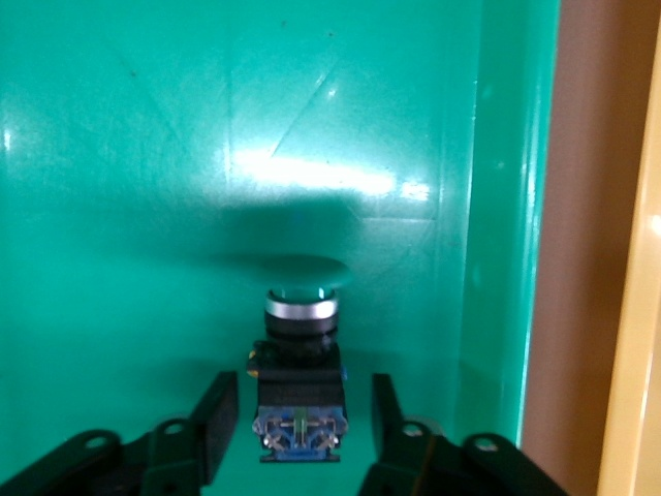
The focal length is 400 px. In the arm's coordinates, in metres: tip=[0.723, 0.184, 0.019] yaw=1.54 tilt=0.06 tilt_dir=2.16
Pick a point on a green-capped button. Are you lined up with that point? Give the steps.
Green-capped button: pixel (301, 366)
Where the gripper would land: (306, 395)
Error right in the picture ≈ -0.001 m
Error up in the picture ≈ 0.015 m
Picture right, in the arm's axes = (cos(yaw), sin(yaw)) = (cos(1.54), sin(1.54)) = (0.031, 1.000)
Picture up, in the arm's axes = (-sin(yaw), cos(yaw)) = (-1.000, 0.031)
Move = error right × picture right + error up × picture up = -0.001 × (0.031, 1.000) + 0.015 × (-1.000, 0.031) = (-0.015, -0.001) m
New position = tip + move = (0.723, 0.184) + (-0.015, -0.001) = (0.708, 0.183) m
Length of the move = √((-0.015)² + (-0.001)²) = 0.015 m
Lined up (within 0.02 m)? 0.015 < 0.02, so yes
